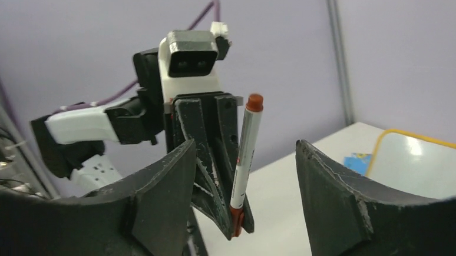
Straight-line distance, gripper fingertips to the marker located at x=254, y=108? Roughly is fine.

2 centimetres

